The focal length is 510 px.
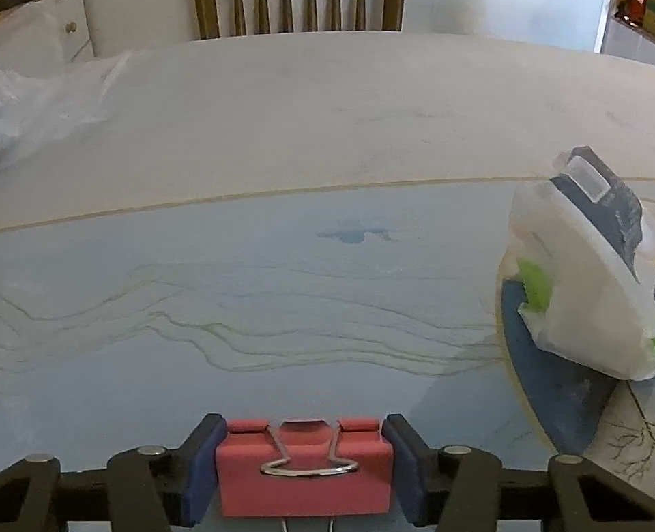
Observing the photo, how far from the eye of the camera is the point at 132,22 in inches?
39.90

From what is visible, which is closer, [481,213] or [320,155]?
[481,213]

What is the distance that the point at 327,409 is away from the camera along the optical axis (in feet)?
0.58

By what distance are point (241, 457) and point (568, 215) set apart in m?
0.12

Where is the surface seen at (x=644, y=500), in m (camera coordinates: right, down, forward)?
(0.057, 0.040, 0.071)

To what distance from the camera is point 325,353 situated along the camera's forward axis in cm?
19.7

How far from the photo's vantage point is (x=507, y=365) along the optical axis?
0.634 ft

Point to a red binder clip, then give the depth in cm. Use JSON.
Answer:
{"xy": [304, 475], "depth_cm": 12.4}

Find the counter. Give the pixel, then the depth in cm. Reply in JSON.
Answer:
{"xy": [241, 136], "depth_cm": 32.9}

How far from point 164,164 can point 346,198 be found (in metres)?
0.12

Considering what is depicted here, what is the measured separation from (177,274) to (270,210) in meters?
0.06

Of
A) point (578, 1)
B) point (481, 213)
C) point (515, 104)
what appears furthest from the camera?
point (578, 1)

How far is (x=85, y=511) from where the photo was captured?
0.09 meters

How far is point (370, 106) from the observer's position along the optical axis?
36.7 centimetres

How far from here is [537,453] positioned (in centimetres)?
16.3

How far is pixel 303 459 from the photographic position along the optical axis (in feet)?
0.41

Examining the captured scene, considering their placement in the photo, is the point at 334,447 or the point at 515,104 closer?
the point at 334,447

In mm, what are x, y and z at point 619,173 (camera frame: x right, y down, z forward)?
(207, -69, 316)

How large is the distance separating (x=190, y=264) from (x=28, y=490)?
16.7 centimetres
